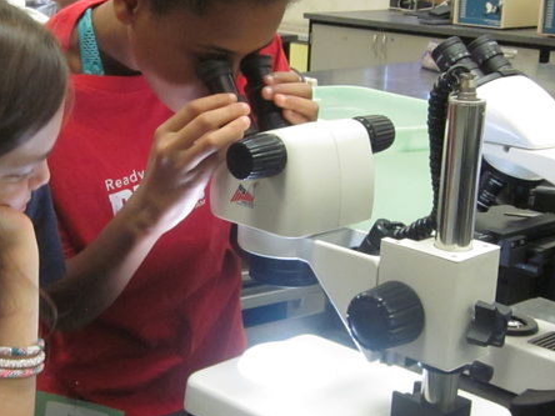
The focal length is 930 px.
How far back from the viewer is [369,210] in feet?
2.90

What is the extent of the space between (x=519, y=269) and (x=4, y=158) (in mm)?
548

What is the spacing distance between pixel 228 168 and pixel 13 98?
204mm

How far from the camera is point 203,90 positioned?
102cm

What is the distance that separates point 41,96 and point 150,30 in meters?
0.28

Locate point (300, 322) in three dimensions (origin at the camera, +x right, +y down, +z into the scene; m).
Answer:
(0.04, 0.22, 1.76)

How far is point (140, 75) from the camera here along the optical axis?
3.84ft

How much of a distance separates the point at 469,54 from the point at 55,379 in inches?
26.2

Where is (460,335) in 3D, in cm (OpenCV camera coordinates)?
(15, 10, 76)

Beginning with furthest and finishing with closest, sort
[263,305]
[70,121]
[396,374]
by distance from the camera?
[263,305], [70,121], [396,374]

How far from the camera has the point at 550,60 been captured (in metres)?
3.78

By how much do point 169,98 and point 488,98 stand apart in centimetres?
38

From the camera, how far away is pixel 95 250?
1.08 m

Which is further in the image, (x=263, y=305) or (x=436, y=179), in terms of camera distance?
(x=263, y=305)

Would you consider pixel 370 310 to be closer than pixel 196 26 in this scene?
Yes

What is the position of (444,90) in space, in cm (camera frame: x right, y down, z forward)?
(15, -10, 84)

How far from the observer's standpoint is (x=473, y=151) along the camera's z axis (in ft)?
2.45

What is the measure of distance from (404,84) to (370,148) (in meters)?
1.72

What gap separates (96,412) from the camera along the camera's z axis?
1.14 meters

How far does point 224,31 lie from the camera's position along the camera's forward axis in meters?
0.96

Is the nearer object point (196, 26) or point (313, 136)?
point (313, 136)

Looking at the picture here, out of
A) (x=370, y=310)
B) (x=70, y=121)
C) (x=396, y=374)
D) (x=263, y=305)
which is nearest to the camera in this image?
(x=370, y=310)

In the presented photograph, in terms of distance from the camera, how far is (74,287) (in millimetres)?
1111
